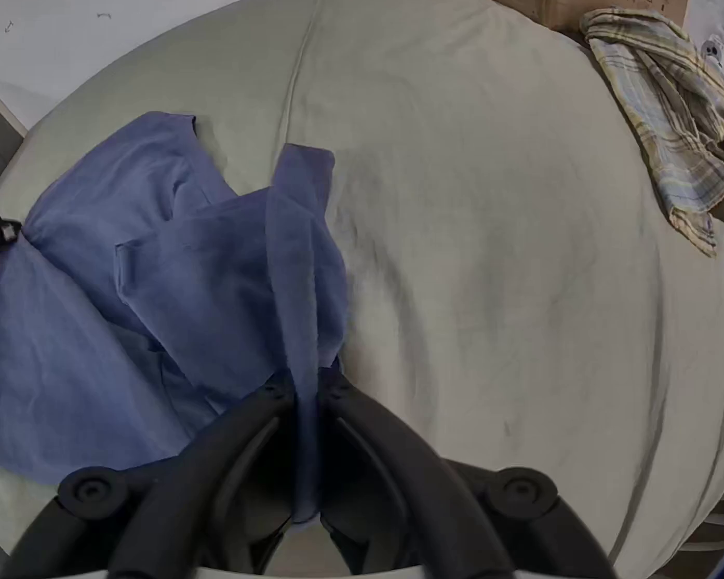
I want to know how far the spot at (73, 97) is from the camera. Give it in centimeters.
Maybe 43.5 centimeters.
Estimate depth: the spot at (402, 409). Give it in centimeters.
Roughly 12.7 centimeters.
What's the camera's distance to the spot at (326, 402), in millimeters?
87 millimeters.
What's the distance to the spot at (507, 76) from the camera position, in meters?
It's roughly 0.215 meters from the lens.
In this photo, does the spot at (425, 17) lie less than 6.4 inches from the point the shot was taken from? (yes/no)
no
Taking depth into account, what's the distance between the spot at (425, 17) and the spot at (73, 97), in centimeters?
About 97.0 centimeters apart.
